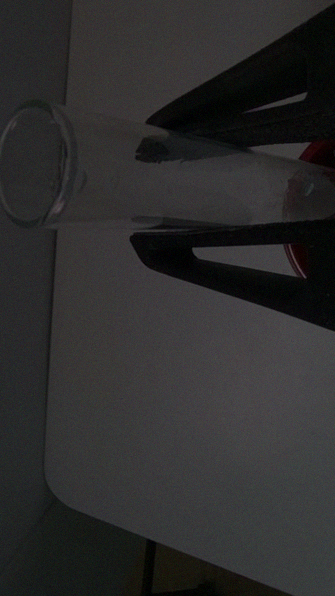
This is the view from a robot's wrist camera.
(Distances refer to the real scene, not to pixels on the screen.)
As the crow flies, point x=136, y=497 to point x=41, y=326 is 0.15 m.
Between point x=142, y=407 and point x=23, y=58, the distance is 0.24 m.
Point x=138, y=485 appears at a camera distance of 0.39 m.
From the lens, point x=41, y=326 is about 0.36 m away.
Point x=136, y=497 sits 0.39 m from the camera.
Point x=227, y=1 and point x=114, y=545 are 0.69 m apart.
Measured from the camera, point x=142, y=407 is 0.37 m away.
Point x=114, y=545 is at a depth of 0.73 m.
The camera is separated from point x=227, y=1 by 0.26 m.
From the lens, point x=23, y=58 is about 0.26 m away.
